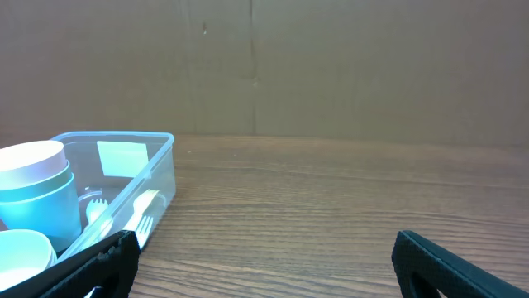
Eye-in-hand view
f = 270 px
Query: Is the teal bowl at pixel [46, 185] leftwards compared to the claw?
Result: yes
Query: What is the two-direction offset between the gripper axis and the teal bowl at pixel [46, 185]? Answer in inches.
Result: left by 9.1 in and down by 3.3 in
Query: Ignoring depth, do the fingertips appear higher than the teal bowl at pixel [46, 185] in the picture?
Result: no
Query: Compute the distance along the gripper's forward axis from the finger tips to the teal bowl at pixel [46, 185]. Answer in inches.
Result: about 6.6 in
